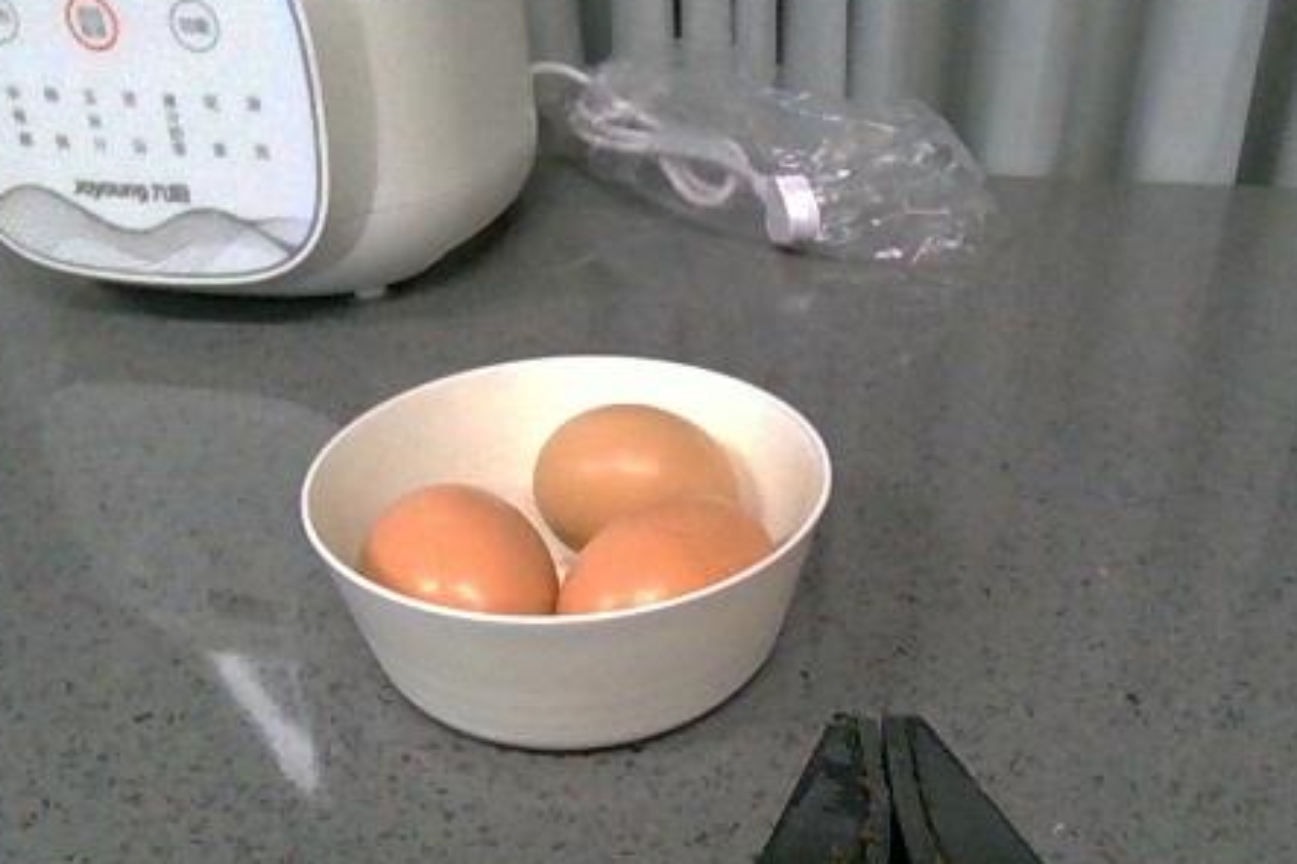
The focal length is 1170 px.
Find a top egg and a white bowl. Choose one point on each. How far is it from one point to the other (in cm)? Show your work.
Top egg: pixel (619, 458), depth: about 28.5 cm
White bowl: pixel (607, 678), depth: about 23.2 cm
Difference across the image: about 4.5 cm
Depth difference = 28.5 - 23.2 = 5.3 cm
Straight-line distance = sqrt(difference across the image^2 + depth difference^2) = sqrt(4.5^2 + 5.3^2) = 7.0 cm
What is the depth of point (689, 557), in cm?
24.6
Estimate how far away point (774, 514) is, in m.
0.288
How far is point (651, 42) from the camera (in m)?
0.635
